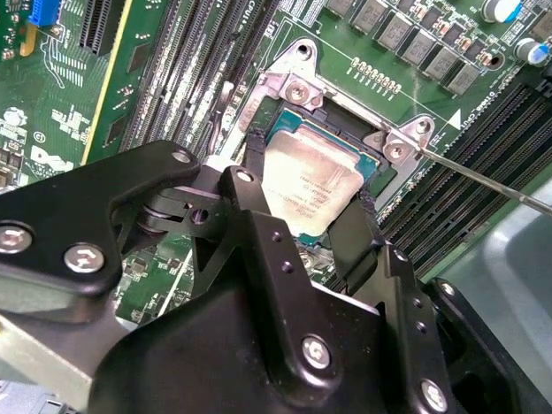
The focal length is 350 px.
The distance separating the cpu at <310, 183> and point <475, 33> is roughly 8 centimeters.
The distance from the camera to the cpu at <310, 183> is 15 centimeters.
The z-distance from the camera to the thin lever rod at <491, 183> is 10 centimeters.
